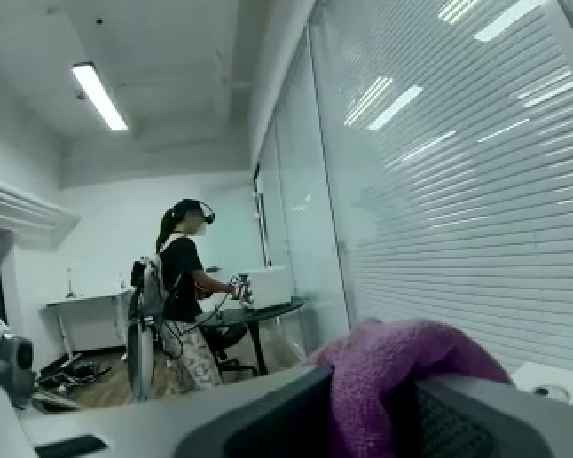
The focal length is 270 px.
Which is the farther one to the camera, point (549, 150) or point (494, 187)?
point (494, 187)

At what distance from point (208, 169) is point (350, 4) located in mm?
3605

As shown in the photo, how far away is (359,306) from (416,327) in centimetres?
110.9

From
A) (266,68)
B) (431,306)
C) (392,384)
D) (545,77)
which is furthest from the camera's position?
(266,68)

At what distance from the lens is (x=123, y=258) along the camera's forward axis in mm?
3824

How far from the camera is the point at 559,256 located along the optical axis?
0.293 metres

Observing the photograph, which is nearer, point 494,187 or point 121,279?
point 494,187

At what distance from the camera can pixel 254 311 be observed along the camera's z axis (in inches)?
72.72

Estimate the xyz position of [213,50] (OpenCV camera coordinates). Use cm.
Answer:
(-94.6, -206.1, 290.7)

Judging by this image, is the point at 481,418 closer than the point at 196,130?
Yes

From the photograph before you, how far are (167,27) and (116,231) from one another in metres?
2.775

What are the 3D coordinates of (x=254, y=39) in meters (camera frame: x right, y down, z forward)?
(-0.465, -2.138, 2.786)

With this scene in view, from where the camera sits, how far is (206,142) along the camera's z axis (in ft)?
14.045

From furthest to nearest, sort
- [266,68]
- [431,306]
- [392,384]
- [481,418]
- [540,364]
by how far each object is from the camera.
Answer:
1. [266,68]
2. [431,306]
3. [540,364]
4. [392,384]
5. [481,418]

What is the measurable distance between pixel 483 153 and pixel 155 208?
4275mm

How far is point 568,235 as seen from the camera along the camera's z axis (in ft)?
0.907

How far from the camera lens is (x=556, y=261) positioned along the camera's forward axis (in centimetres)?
30.0

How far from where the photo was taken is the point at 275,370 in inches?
96.83

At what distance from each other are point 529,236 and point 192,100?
437.6 centimetres

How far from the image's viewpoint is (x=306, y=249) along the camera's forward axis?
5.982 feet

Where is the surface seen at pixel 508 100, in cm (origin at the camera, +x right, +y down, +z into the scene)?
(39.8, -25.1, 35.9)

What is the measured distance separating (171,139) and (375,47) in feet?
13.413

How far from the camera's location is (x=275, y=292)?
1.844m
